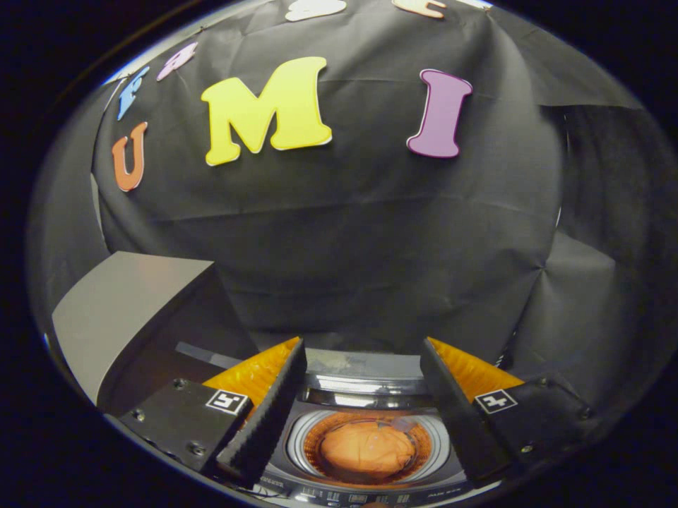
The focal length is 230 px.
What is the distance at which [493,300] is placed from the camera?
55.4cm

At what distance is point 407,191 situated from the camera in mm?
545

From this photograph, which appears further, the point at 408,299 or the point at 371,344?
the point at 371,344

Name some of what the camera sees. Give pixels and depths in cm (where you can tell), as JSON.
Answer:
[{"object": "booth", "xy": [360, 233], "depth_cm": 62.7}, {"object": "bundled orange cloth", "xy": [367, 447]}, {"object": "small top-loading washing machine", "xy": [360, 384]}]

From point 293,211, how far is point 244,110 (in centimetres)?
36.6

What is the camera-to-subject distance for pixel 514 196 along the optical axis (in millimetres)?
421

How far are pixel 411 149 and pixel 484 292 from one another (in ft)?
1.671

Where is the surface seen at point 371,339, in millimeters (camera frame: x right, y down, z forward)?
(133, 424, 908)

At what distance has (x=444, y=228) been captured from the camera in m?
0.577

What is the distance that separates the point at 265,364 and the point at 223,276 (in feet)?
2.570

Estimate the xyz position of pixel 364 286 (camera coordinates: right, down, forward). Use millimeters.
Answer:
(83, 121, 737)

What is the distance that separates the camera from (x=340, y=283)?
2.425ft

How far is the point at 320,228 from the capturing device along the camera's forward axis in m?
0.630

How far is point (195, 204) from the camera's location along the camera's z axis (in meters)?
0.616

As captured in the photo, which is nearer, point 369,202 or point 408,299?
point 369,202

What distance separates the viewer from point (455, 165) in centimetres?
48.4

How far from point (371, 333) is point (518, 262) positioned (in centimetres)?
64.4

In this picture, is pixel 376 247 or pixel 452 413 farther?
pixel 376 247
